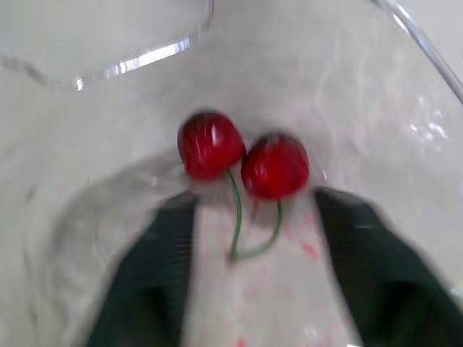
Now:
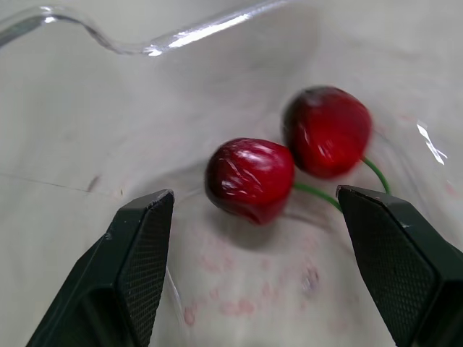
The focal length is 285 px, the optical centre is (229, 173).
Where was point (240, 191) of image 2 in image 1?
moved
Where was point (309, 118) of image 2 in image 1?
moved
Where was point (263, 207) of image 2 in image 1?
moved
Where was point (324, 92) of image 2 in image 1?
moved
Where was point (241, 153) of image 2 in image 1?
moved
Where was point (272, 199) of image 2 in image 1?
moved
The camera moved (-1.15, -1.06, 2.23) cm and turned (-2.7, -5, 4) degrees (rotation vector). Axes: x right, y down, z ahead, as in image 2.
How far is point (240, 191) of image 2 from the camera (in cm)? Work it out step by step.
In image 1: it moved, so can't triangulate
Depth by eye: about 9.7 cm
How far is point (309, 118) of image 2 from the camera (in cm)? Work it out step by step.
In image 1: it moved, so can't triangulate
Depth by eye: about 10.4 cm
